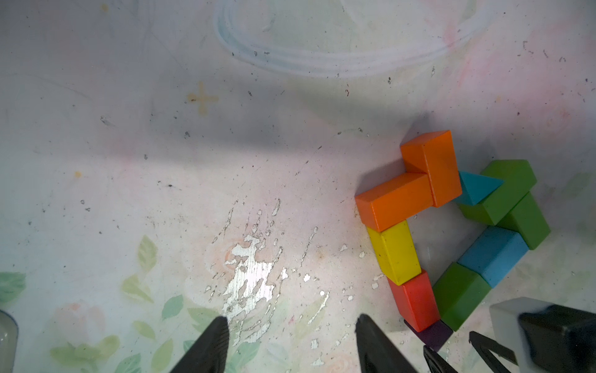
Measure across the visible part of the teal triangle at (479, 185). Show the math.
Physical span ~ 2.7 cm
Opposite edges: (476, 204), (481, 175)
Apparent span = sqrt((481 - 476)**2 + (204 - 175)**2) = 29 px
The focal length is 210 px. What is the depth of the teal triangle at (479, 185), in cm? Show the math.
Depth = focal length * physical span / apparent span = 210 * 2.7 / 29 = 19.6 cm
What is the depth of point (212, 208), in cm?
18.7
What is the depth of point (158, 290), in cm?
19.1
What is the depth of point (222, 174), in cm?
18.3
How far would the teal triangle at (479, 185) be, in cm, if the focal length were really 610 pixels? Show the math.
Depth = focal length * physical span / apparent span = 610 * 2.7 / 29 = 56.8 cm
